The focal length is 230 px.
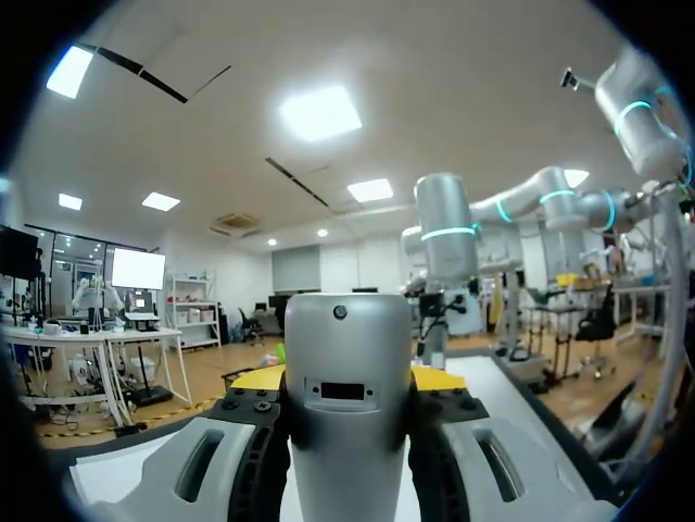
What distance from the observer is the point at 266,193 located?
3225 millimetres

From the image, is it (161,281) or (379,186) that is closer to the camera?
(161,281)

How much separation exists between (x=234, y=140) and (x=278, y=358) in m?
2.57

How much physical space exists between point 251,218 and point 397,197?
9.050 feet

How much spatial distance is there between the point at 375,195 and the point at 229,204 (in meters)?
2.46

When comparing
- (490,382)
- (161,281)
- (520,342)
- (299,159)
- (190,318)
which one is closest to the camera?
(490,382)

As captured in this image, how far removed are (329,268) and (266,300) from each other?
2.10 metres

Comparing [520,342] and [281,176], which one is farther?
[281,176]

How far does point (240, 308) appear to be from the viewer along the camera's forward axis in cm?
530.5

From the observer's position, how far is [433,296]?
14.33 inches

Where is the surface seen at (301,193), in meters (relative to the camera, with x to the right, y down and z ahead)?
(-0.797, -1.176, 3.378)

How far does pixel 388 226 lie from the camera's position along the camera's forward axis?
5031mm

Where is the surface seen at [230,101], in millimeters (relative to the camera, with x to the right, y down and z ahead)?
(-1070, -1467, 1408)

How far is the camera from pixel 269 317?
579.7cm

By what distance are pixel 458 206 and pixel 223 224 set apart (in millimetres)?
4845

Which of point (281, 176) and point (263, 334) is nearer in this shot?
point (281, 176)

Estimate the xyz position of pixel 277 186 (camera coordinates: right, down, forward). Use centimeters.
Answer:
(-109.6, -119.9, 307.9)

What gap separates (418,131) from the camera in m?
2.09

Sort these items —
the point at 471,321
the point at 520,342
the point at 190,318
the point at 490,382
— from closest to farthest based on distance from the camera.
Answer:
1. the point at 471,321
2. the point at 490,382
3. the point at 520,342
4. the point at 190,318

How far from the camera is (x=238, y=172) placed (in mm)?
2549

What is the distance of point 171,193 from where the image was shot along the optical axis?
101.03 inches

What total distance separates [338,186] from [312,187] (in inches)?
15.39

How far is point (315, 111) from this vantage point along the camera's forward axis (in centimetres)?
164.4
